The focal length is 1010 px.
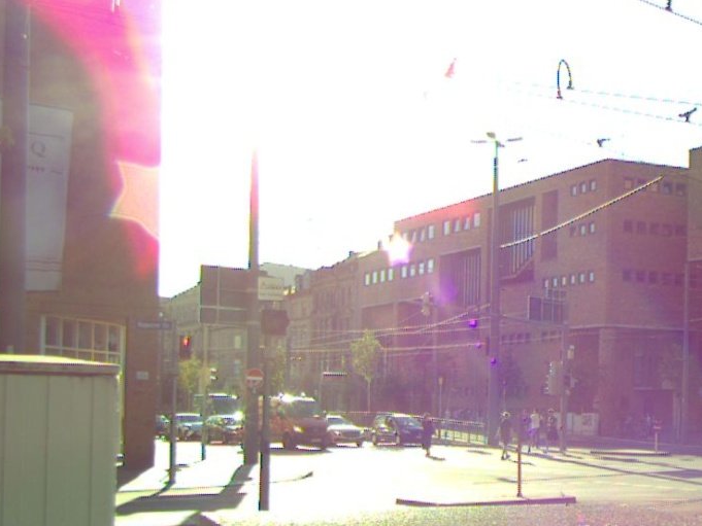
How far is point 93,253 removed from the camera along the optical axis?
28268mm

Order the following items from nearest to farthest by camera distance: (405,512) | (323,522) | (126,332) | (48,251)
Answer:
(323,522)
(405,512)
(48,251)
(126,332)

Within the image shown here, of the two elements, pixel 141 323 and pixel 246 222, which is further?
pixel 246 222

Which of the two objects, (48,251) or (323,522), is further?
(48,251)

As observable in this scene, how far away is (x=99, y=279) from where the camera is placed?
28.2 m

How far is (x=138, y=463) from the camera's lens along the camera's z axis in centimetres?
2618

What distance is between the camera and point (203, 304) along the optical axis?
33.2 meters

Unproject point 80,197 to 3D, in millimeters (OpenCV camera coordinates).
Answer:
(-6890, -1550, 28363)

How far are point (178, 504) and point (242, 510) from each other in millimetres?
1598

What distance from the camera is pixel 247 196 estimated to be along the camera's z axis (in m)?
33.6

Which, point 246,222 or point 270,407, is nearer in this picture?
point 246,222

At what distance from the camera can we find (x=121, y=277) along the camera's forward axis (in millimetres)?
28407

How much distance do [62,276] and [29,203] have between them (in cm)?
502

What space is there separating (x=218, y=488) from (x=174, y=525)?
23.7 feet

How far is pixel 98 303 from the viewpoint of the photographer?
28.2 m

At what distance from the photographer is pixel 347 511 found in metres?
14.3

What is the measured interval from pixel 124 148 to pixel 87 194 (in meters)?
1.51

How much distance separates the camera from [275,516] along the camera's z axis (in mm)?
13678

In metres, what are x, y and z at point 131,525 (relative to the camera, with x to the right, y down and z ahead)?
(-2.64, 3.10, 12.67)

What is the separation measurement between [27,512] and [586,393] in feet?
213

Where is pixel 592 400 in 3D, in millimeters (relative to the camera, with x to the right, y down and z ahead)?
(18308, 9956, 74996)

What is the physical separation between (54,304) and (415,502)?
15.4m

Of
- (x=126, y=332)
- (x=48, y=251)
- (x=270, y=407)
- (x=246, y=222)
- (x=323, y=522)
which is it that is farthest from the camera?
(x=270, y=407)
